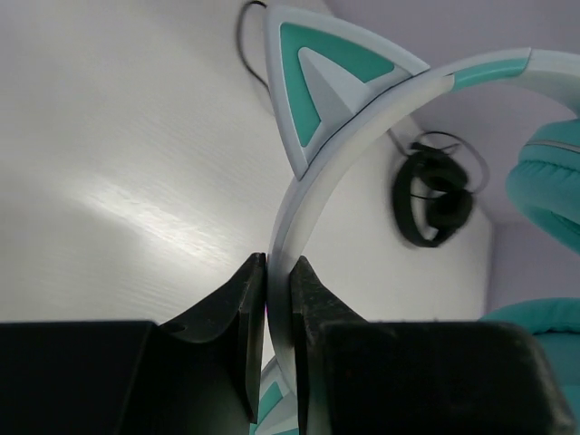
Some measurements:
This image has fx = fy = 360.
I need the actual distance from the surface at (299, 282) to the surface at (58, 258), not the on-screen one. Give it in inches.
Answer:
roughly 8.6 inches
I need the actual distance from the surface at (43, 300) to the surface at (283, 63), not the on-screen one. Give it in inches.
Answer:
roughly 9.4 inches
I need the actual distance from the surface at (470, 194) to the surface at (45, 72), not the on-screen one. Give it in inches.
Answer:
roughly 24.0 inches
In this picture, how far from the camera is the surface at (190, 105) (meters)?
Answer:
roughly 0.330 meters
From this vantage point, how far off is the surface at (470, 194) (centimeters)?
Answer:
roughly 61.4 centimeters
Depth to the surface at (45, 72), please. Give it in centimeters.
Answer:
roughly 25.1 centimeters
